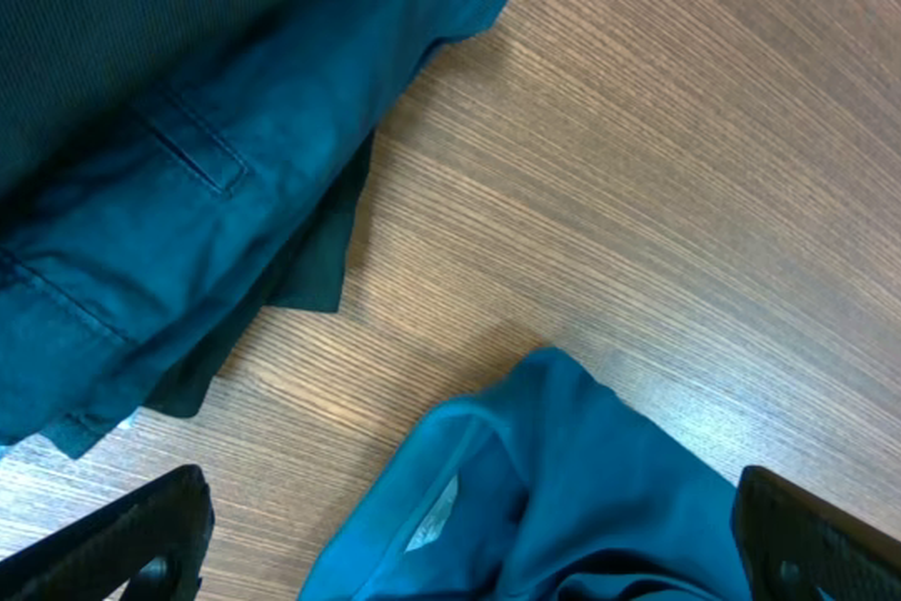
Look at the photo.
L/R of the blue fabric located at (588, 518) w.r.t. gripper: Right.
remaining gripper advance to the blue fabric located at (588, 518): 11.6 centimetres.
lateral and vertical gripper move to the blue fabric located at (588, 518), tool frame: 5.4 centimetres to the right / 13.4 centimetres down.
